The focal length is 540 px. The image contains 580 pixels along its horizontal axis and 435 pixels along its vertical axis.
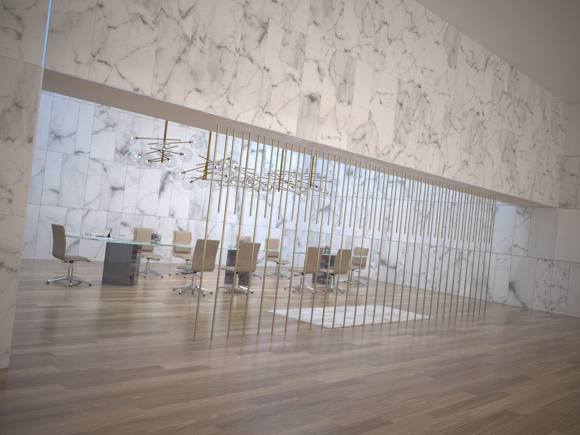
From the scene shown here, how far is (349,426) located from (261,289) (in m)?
7.45

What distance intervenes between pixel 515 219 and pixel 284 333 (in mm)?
8877

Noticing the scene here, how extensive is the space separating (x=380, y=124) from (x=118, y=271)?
5311mm

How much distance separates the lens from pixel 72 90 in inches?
209

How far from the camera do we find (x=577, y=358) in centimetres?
752

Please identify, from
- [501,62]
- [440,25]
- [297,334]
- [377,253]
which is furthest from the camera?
[377,253]

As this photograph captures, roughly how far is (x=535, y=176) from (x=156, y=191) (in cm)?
926

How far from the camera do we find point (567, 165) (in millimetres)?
12852

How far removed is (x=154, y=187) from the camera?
1426 centimetres

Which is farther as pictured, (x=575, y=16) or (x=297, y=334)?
(x=575, y=16)

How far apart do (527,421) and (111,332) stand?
428 centimetres

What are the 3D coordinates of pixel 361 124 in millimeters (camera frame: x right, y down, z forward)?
(985, -1289, 7459)

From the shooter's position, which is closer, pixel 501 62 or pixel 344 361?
pixel 344 361

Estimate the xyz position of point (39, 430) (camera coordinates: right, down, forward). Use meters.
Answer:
(-1.53, 1.31, 3.32)

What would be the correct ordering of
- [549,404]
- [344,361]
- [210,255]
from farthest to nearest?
1. [210,255]
2. [344,361]
3. [549,404]

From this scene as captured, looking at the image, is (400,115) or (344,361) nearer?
(344,361)

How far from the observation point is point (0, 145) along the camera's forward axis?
4276 mm

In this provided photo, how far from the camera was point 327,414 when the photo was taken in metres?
4.18

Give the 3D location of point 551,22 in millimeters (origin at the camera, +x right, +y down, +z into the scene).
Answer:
(4086, -3051, 8411)

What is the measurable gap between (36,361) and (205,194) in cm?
1091

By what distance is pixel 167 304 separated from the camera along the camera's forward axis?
27.1 ft

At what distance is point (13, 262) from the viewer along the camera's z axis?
4410mm

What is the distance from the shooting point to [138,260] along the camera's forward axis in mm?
9997
